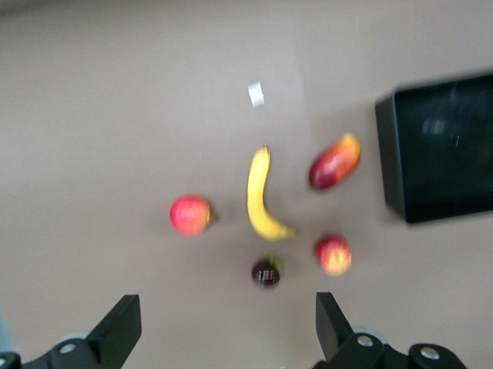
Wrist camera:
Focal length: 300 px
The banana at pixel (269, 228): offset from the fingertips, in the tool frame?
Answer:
right: 5.2 centimeters / down: 5.7 centimeters / forward: 43.0 centimeters
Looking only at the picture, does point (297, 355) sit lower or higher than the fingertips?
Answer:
lower
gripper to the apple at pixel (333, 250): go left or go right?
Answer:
right
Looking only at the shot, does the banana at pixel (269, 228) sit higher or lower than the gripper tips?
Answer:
higher
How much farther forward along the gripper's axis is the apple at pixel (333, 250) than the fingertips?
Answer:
39.3 centimeters
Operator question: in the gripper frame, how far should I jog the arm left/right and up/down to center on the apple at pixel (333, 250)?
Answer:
right: 16.9 centimeters / down: 9.1 centimeters
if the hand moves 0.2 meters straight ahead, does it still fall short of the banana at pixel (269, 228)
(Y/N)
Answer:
Y
